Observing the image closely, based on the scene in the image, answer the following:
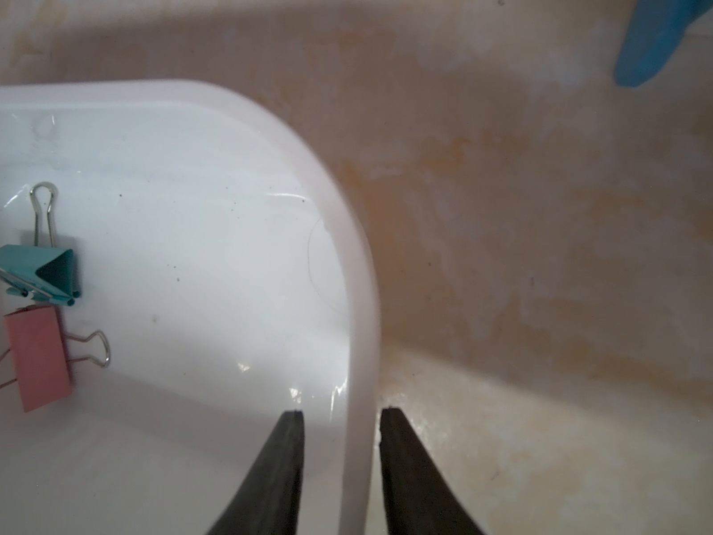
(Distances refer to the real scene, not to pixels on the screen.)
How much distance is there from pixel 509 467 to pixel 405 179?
0.118 m

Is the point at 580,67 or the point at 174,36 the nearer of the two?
the point at 580,67

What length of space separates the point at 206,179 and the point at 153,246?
0.049 m

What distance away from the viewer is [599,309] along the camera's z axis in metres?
0.117

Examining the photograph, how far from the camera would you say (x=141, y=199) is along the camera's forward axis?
14.5 cm

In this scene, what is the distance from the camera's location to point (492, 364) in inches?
4.96

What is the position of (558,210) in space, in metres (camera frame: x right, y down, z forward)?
(0.073, -0.019, 0.116)

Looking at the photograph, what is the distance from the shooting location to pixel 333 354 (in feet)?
0.447

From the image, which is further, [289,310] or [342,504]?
[289,310]

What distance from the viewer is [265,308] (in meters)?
0.139

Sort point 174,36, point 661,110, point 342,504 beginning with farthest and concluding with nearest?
point 174,36
point 661,110
point 342,504

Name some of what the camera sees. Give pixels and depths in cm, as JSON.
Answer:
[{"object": "flat pink clip", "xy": [38, 359], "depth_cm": 15.9}, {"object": "binder clips", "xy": [42, 273], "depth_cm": 14.9}]

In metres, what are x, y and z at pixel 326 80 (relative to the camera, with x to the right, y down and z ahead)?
(-0.013, -0.074, 0.126)

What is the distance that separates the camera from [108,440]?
0.156 metres

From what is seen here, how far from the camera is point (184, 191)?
138 mm

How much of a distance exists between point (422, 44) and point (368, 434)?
13.0 cm

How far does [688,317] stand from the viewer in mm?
112

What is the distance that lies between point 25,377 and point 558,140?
280mm
